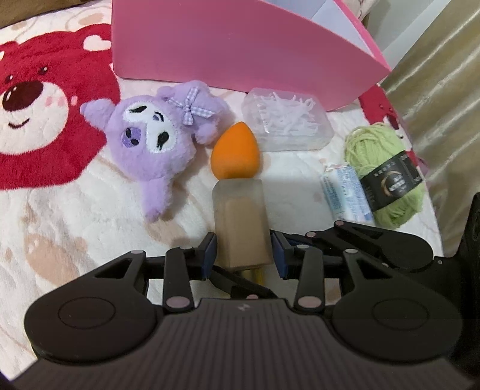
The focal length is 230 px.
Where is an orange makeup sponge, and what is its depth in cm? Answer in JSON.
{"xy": [235, 156], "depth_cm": 16.6}
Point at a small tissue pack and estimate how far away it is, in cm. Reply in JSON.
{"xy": [344, 191], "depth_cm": 20.9}
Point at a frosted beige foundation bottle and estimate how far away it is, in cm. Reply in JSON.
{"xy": [240, 228], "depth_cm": 14.7}
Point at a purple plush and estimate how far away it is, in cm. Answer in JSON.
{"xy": [159, 141], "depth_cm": 14.2}
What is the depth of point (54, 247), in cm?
11.1
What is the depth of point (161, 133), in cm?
14.4
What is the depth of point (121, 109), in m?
0.141
